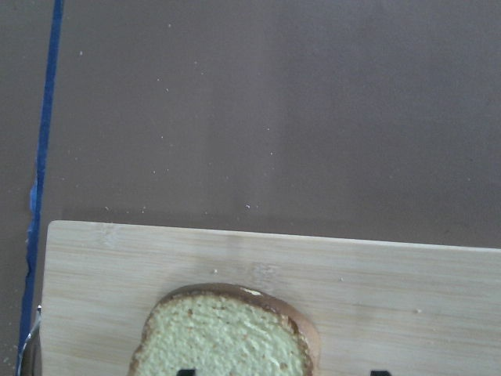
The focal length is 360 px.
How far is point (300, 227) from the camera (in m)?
0.233
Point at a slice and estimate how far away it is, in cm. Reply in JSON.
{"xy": [216, 329], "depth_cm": 20.8}
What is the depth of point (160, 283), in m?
0.240
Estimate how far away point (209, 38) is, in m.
0.258
